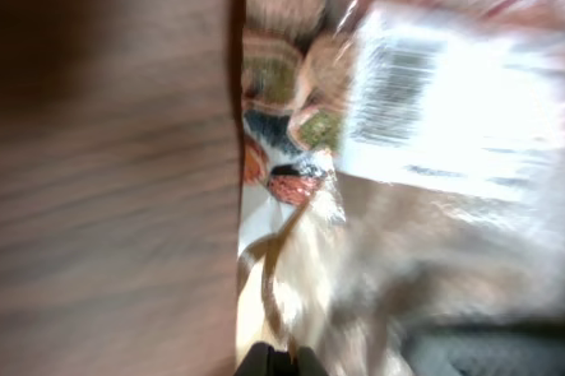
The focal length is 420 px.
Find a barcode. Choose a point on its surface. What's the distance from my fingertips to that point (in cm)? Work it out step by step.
Where the fingertips would meet: pixel (282, 364), depth ≈ 9.5 cm
Barcode: pixel (393, 75), depth ≈ 12.1 cm
Forward = object depth - fingertip depth = 12.1 - 9.5 = 2.6 cm
Right of the fingertips ≈ 3.2 cm
Down from the fingertips ≈ -7.5 cm
Distance = sqrt(forward^2 + right^2 + down^2) = sqrt(2.6^2 + 3.2^2 + (-7.5)^2) = 8.6 cm
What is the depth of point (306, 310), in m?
0.15
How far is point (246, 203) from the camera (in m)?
0.12
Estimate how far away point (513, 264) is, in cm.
16.1
